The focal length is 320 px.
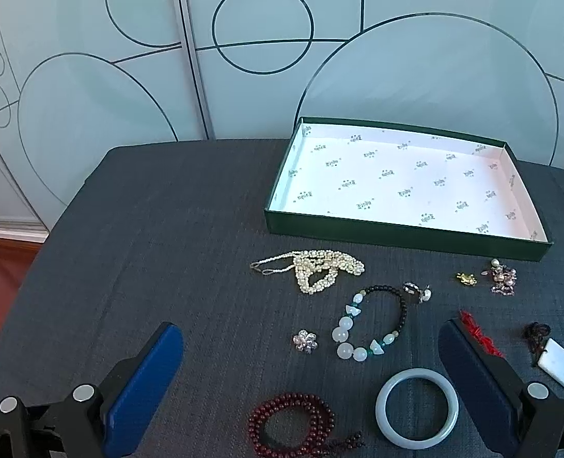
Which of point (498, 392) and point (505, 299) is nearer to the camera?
point (498, 392)

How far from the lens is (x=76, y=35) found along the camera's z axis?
40.5cm

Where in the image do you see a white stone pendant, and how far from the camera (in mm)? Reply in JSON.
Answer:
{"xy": [563, 368], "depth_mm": 192}

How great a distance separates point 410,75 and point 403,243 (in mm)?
273

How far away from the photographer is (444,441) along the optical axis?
0.605 ft

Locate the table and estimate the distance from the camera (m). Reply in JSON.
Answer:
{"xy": [184, 221], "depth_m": 0.381}

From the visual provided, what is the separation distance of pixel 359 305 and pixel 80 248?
14.20 inches

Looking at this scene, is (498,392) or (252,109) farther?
(252,109)

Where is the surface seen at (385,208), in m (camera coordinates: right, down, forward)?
(0.123, -0.025, 0.364)

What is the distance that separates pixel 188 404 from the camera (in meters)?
0.231

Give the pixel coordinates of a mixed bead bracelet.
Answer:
[371, 325]

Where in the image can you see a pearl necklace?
(312, 270)

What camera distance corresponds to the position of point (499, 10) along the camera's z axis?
0.288 meters

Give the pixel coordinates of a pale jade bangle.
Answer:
(416, 407)

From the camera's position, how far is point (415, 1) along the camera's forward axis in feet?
1.055

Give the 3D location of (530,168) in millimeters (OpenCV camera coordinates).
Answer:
(412, -106, 403)

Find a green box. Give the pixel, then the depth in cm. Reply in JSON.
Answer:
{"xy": [405, 238], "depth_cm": 31.0}

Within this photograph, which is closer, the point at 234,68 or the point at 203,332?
the point at 203,332

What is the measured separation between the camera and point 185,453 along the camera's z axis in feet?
0.659

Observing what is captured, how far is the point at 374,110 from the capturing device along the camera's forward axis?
46.6 centimetres

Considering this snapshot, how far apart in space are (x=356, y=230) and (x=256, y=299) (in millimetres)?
121

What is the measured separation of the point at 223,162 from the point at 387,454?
416 millimetres

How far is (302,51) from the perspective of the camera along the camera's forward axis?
1.358ft
